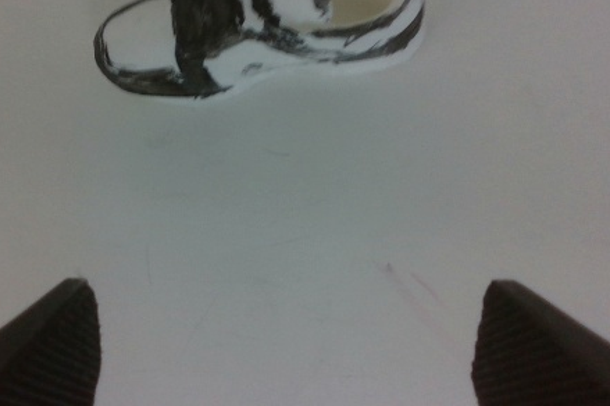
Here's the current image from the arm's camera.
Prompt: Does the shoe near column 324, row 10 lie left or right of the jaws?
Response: The answer is right.

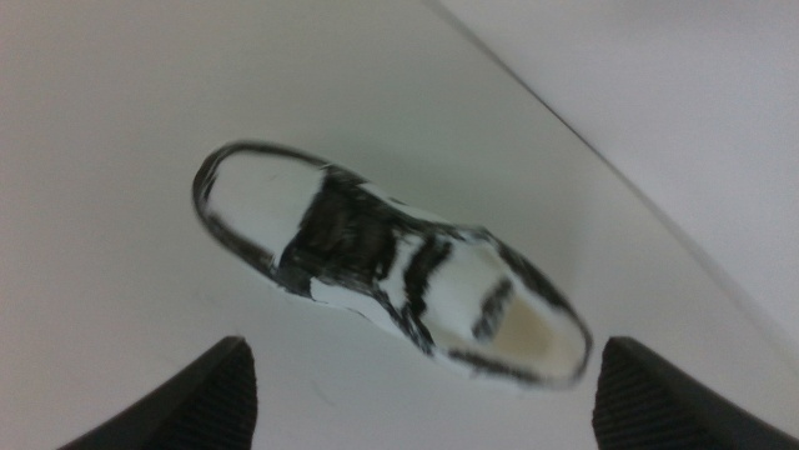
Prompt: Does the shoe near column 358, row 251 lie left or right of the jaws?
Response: The answer is left.

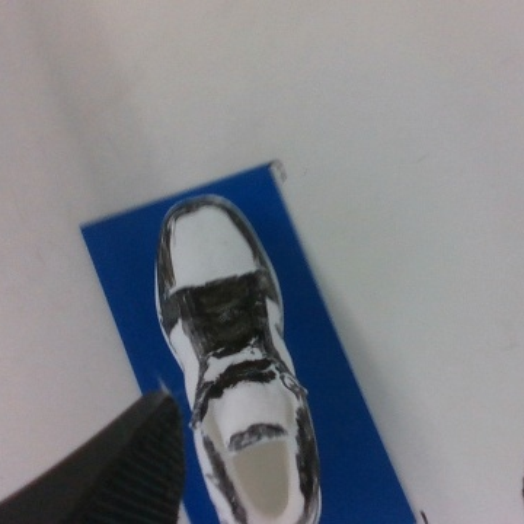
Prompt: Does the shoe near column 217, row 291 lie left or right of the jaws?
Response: The answer is left.

